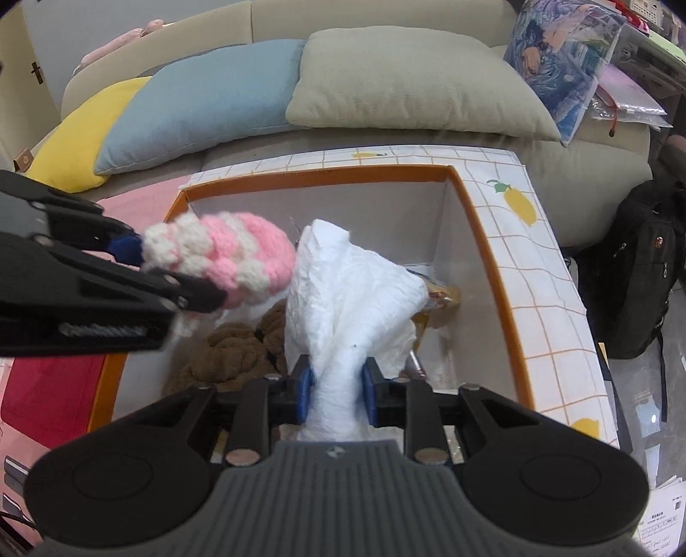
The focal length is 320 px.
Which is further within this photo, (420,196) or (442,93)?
(442,93)

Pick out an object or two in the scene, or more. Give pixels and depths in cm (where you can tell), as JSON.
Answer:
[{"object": "checked lemon-print cloth", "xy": [535, 274], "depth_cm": 29.2}, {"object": "brown plush", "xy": [231, 356], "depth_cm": 19.4}, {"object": "black backpack", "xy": [642, 266]}, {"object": "yellow packet", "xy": [441, 296], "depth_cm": 22.5}, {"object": "orange-rimmed white box", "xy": [492, 257], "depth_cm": 16.3}, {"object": "crumpled white cloth", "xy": [347, 300], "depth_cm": 13.9}]

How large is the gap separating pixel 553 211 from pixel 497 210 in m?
0.332

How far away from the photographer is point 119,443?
0.170 feet

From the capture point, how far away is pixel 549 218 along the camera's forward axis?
1.858ft

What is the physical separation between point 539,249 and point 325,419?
340mm

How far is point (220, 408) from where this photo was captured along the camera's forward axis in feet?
0.266

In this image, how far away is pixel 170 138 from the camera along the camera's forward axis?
45.9cm

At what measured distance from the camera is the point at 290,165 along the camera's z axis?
1.383 feet

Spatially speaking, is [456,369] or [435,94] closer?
[456,369]

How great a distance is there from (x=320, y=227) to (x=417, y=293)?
0.057 metres

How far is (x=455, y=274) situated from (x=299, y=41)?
690mm

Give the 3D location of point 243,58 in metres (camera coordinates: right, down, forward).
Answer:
(-0.196, -0.468, 0.506)

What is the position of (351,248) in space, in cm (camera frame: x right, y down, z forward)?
(0.6, -2.0, 15.7)

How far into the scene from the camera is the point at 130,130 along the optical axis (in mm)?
455

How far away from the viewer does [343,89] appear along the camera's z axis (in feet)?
1.349

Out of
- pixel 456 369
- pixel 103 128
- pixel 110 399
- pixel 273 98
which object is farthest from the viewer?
pixel 103 128

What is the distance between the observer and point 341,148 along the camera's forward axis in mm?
484
